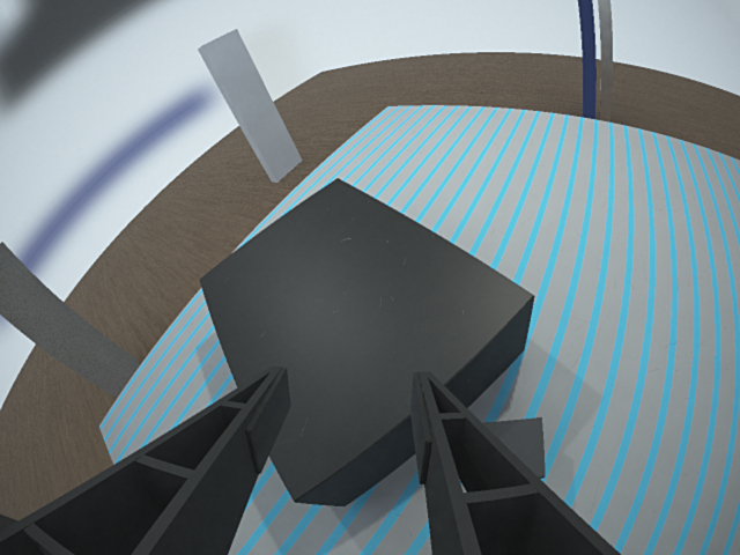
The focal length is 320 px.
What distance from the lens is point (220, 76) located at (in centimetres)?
175.0

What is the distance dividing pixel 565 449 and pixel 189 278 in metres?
2.297

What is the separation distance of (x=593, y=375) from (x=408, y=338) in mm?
134

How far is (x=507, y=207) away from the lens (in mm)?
297

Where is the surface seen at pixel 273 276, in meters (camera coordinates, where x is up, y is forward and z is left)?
(0.000, 0.231, 0.071)

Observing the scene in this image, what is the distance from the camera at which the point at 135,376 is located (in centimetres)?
30.8

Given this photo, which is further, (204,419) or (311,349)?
(311,349)

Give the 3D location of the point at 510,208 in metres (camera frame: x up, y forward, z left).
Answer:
(0.068, 0.295, -0.139)

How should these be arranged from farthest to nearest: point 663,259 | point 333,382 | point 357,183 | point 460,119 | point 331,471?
point 460,119 → point 357,183 → point 663,259 → point 333,382 → point 331,471

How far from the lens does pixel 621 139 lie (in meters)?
0.314

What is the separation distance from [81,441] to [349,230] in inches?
96.65

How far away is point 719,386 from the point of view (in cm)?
12.3

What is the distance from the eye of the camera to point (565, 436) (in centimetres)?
15.8

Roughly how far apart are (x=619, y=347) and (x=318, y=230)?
243mm

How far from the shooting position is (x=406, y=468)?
180 mm

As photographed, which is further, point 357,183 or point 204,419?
point 357,183

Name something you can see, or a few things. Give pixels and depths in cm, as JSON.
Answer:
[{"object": "block", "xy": [523, 441], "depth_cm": 14.1}, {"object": "box", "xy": [359, 332], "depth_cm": 17.8}]

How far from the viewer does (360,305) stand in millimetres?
189
